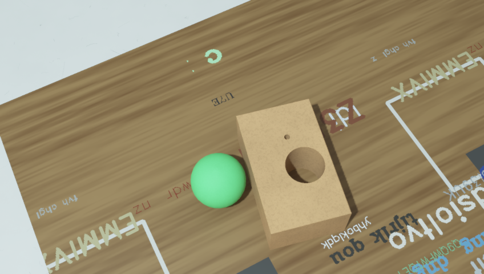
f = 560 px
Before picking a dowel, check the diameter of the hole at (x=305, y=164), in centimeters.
3 cm.
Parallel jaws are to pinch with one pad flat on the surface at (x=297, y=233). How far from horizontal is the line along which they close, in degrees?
0 degrees.
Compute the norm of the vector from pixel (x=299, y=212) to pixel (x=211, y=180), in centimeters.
7 cm.
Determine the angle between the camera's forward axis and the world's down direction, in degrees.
28 degrees.
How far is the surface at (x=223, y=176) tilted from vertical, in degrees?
69 degrees.
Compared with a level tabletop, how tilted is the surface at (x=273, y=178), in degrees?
0 degrees.
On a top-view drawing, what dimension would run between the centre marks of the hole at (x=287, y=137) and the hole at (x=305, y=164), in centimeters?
3 cm.
